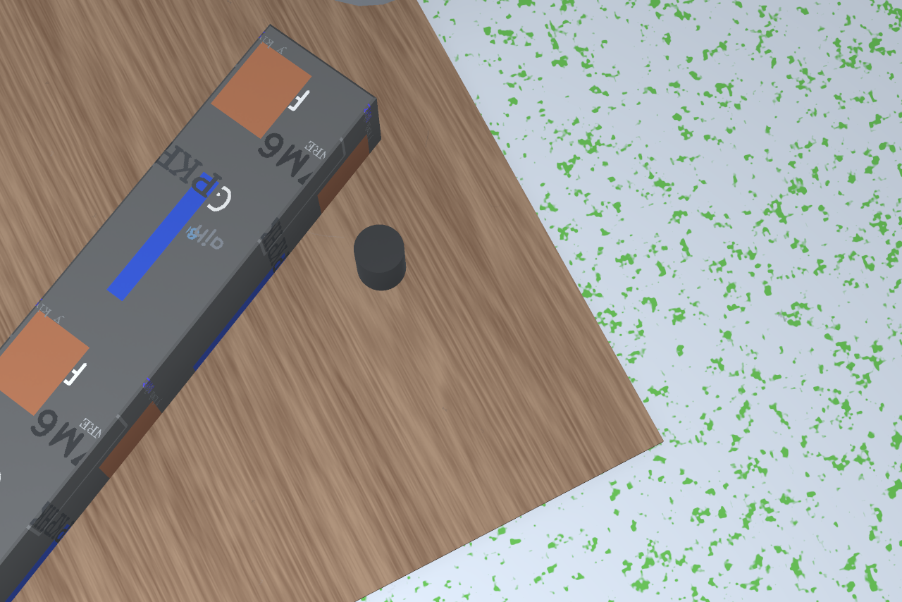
How far do you reckon the cap seen at x=380, y=257 is from the surface at x=53, y=438? Measure in centimetres.
Approximately 11.9cm.
Could you estimate how far the cap seen at x=380, y=257 is from the camera? Measure in centimetres.
Approximately 59.2cm.
What's the distance to the surface at x=213, y=240 from the camera position? Measure in centimetres.
Approximately 57.6cm.
What's the as-the-crow-flies distance from the surface at x=106, y=464 to the surface at x=612, y=350? Measure in centimetres.
Approximately 17.0cm.
How far off is the surface at x=791, y=13 from whoever took this picture? Measure in centimetres.
Approximately 64.1cm.
In this picture, how far from the camera is the surface at x=106, y=464? Measure in centimetres.
Approximately 58.0cm.
